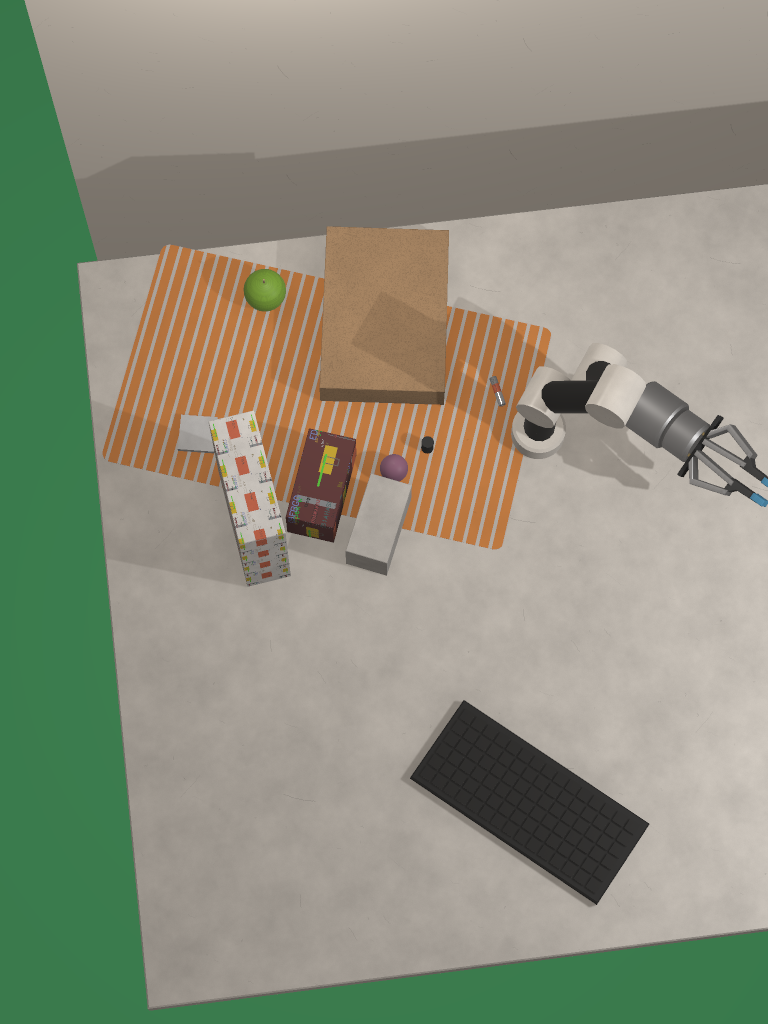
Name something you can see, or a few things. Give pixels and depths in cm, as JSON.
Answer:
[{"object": "tile", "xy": [195, 434], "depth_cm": 327.2}]

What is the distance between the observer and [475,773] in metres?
3.12

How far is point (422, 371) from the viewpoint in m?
3.25

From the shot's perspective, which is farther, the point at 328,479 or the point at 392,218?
the point at 392,218

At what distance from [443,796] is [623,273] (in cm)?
81.5

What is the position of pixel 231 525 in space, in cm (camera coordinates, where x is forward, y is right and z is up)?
(324.1, -21.4, -1.9)

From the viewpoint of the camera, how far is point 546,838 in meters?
3.10

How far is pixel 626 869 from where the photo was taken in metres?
3.10

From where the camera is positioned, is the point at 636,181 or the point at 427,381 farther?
the point at 636,181

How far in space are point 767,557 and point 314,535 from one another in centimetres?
63.4

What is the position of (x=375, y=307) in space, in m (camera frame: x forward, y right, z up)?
(3.282, -0.012, 0.290)

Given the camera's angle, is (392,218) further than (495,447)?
Yes

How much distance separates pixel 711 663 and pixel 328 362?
67.9cm

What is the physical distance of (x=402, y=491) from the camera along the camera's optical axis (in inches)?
125.57

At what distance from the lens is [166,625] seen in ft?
10.49

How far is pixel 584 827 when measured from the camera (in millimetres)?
3098

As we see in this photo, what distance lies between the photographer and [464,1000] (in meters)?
3.87

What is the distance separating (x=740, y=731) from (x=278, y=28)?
118.2 centimetres
